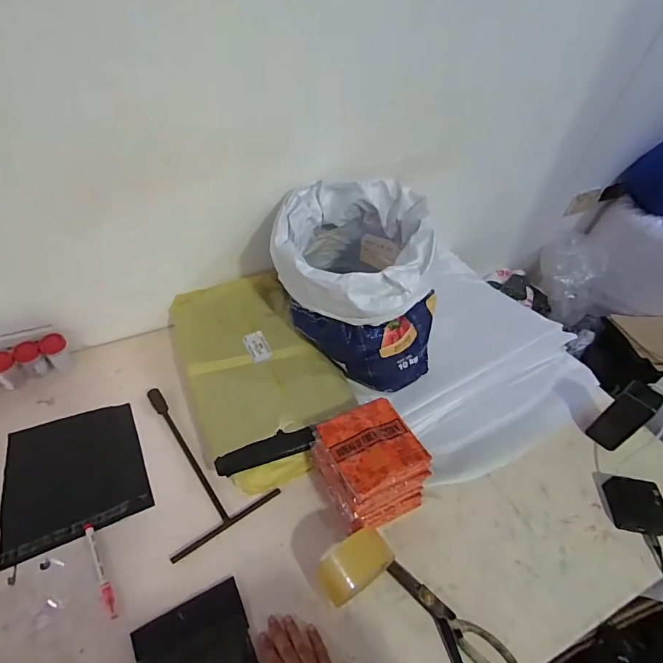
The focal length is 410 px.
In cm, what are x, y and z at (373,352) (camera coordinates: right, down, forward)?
(7.4, 3.7, 73.5)

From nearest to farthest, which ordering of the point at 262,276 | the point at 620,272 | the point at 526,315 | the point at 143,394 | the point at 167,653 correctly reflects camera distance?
the point at 167,653
the point at 143,394
the point at 262,276
the point at 526,315
the point at 620,272

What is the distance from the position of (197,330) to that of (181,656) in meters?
0.520

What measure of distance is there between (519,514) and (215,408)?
527 mm

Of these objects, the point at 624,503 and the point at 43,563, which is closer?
the point at 43,563

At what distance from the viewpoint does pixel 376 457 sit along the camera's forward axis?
0.598 m

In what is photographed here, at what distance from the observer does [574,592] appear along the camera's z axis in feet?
1.960

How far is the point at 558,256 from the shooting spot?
1321 mm

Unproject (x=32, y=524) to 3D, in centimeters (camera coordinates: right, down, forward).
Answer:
(-45.0, 28.9, 59.4)

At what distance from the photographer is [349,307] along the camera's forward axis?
2.168ft

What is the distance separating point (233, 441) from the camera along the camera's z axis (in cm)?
65.5

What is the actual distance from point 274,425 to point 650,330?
1184mm

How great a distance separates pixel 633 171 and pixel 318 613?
4.849 feet

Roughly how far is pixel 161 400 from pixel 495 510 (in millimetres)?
614

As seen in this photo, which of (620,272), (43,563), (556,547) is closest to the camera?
(43,563)

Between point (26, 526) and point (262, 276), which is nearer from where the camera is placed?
point (26, 526)

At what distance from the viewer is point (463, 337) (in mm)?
926

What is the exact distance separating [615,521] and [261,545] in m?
0.563

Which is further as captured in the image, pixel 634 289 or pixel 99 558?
pixel 634 289

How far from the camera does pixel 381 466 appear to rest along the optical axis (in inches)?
23.00

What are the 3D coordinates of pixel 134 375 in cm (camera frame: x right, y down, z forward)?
(-39.3, 8.7, 80.3)

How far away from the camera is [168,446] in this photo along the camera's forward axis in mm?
700

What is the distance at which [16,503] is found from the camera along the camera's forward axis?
2.024 ft
